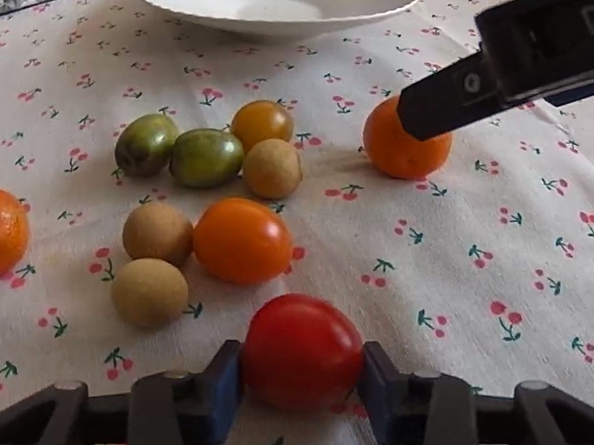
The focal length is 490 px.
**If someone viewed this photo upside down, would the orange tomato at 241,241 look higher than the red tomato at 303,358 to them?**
no

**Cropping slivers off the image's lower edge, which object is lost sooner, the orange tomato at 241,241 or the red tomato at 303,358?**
the red tomato

